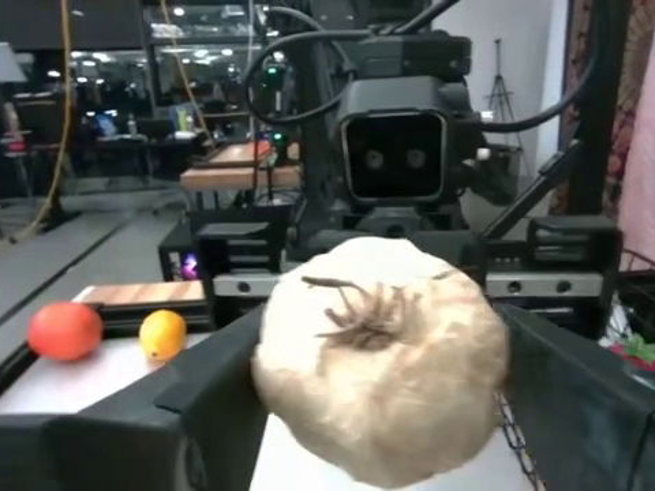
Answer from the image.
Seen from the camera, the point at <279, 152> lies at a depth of 1.97 meters.
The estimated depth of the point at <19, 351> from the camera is 0.55 meters.
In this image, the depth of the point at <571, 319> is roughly 0.19 meters.
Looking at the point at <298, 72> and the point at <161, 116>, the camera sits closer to the point at <298, 72>.
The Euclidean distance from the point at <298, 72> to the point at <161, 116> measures 4.05 meters.
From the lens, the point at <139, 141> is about 4.12 meters away.
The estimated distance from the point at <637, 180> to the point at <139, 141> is 3.90 meters.
